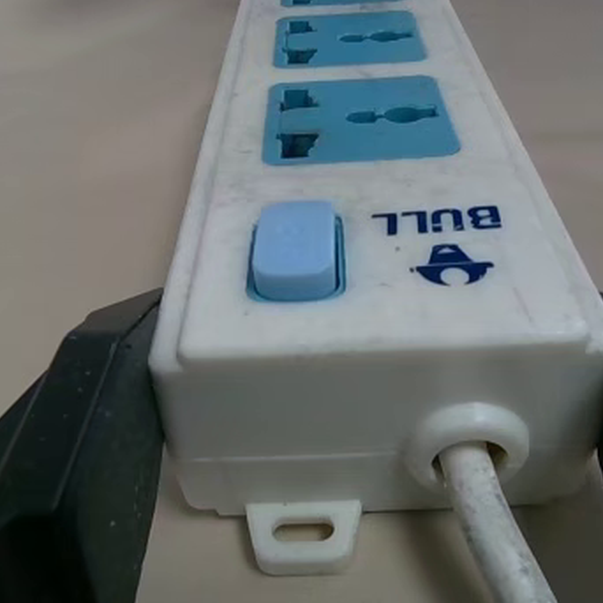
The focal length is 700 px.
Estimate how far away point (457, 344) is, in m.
0.079
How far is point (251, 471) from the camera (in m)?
0.092
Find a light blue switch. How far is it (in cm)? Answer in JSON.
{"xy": [297, 231], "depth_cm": 9.1}
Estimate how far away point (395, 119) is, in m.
0.129
